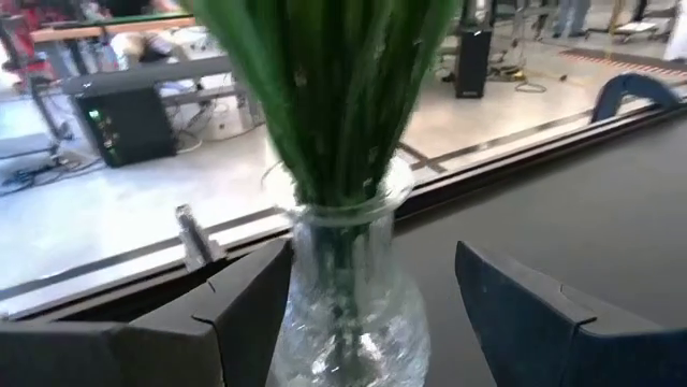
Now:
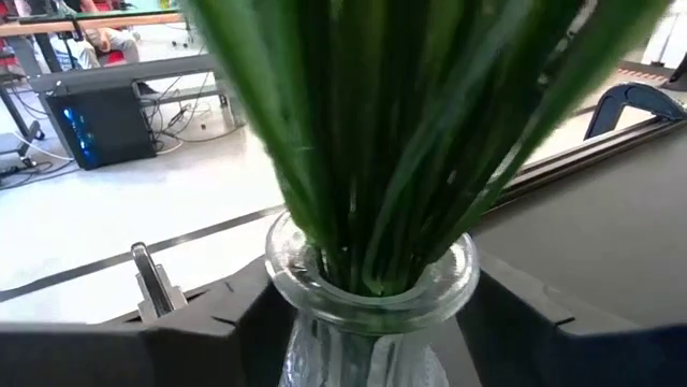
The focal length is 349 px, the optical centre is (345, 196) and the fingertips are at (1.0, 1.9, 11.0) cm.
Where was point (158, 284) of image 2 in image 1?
[201, 236]
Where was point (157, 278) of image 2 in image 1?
[197, 233]
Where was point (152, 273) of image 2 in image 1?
[194, 228]
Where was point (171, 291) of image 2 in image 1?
[209, 243]
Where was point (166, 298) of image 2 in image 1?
[206, 246]
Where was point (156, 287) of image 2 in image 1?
[199, 239]
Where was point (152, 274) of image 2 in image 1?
[194, 229]
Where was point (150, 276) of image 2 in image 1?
[195, 230]
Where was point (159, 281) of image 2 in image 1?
[199, 234]
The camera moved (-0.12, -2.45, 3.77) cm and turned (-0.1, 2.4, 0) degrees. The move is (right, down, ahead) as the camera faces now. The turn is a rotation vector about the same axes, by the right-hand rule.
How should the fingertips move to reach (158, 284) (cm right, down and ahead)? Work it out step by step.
Match in image 1: (201, 236)
Lens distortion: small
Corrected for the turn = (201, 236) rotated by (0.1, -2.4, 0) degrees = (184, 236)
Parallax in y = 236 - 284 = -48 px
Pixels from centre = 236 - 196 = 40 px
Depth = (focal length × move down - pixels from centre × move ahead) / parallax = (349 × (-2.45) - 40 × 3.77) / (-48) = (-855.05 - 150.8) / (-48) = -1005.85 / (-48) = 21.0 cm
Right of the camera = (x - centre x) × depth / focal length = (158 - 345) × 21.0 / 349 = -11.3 cm
Down from the camera = (y - centre y) × depth / focal length = (284 - 196) × 21.0 / 349 = 5.3 cm
From the fingertips = (right, down, depth) - fingertips = (-11.3, 5.3, 21.0) - (1.0, 1.9, 11.0) = (-12.3, 3.4, 10.0) cm
If I closed now, would that point be between the fingertips? no
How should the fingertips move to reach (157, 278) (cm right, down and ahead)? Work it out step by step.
Match in image 1: (197, 233)
Lens distortion: small
Corrected for the turn = (197, 233) rotated by (0.1, -2.4, 0) degrees = (179, 233)
Parallax in y = 233 - 278 = -45 px
Pixels from centre = 233 - 196 = 37 px
Depth = (focal length × move down - pixels from centre × move ahead) / parallax = (349 × (-2.45) - 37 × 3.77) / (-45) = (-855.05 - 139.49) / (-45) = -994.54 / (-45) = 22.1 cm
Right of the camera = (x - centre x) × depth / focal length = (157 - 345) × 22.1 / 349 = -11.9 cm
Down from the camera = (y - centre y) × depth / focal length = (278 - 196) × 22.1 / 349 = 5.2 cm
From the fingertips = (right, down, depth) - fingertips = (-11.9, 5.2, 22.1) - (1.0, 1.9, 11.0) = (-12.9, 3.3, 11.1) cm
If I closed now, would that point be between the fingertips? no
